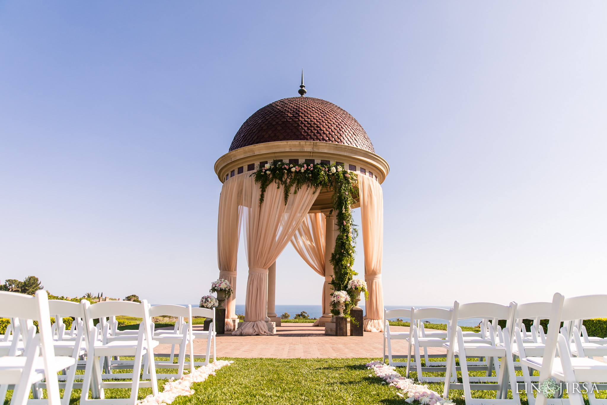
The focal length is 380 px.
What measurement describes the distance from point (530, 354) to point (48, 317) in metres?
4.08

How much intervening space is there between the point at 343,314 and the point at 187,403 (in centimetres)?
899

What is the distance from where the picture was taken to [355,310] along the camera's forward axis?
12.0 m

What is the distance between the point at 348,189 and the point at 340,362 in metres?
7.59

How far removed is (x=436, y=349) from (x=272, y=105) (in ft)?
35.9

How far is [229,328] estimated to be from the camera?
1290cm

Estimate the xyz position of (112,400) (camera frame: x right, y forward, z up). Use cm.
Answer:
(-166, 333, -172)

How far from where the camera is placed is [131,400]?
132 inches

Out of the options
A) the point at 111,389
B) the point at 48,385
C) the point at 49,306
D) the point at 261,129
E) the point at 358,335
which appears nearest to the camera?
the point at 48,385

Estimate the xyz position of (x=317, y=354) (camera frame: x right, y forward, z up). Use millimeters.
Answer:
(282, 7652, -3036)

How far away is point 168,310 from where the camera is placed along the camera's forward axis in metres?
4.57

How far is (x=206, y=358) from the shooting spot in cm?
557

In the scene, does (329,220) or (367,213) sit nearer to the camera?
(367,213)

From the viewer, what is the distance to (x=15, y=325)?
11.7 ft

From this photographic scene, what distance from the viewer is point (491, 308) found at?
11.9 feet

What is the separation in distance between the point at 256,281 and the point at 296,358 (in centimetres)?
590

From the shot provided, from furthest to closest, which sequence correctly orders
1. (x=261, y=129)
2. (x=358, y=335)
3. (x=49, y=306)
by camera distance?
(x=261, y=129) → (x=358, y=335) → (x=49, y=306)

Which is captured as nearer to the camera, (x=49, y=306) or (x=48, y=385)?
(x=48, y=385)

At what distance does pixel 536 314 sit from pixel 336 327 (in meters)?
9.10

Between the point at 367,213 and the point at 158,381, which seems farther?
the point at 367,213

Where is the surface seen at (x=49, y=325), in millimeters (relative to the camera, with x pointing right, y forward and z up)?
(-1467, 2205, -707)

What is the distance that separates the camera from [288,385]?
4.36m

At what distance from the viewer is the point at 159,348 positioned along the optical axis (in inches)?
334
